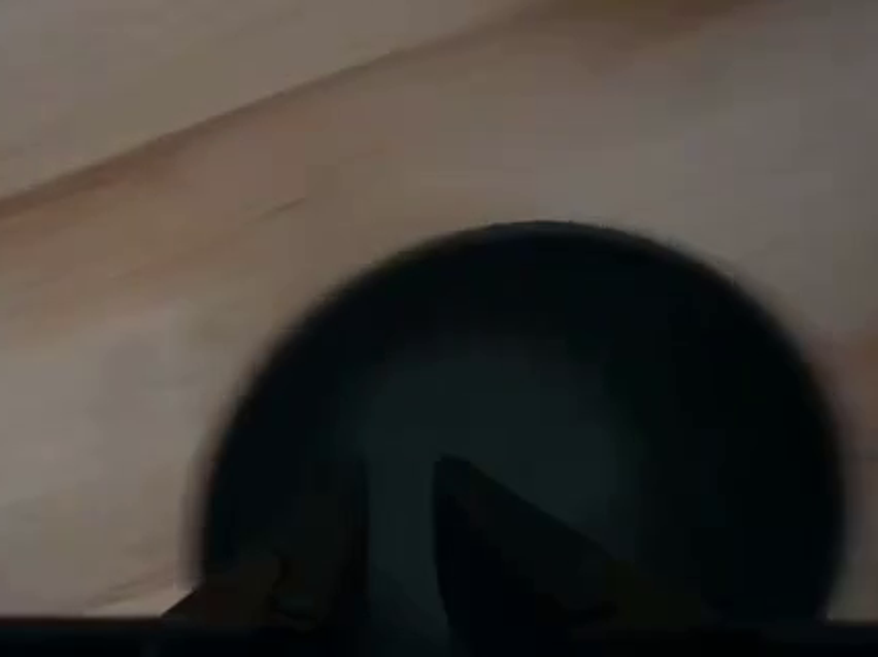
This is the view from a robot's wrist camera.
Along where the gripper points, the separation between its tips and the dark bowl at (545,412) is 3.8 in.
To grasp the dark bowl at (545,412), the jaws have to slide right.
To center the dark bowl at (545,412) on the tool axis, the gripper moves 2.1 in to the right and 1.0 in down.
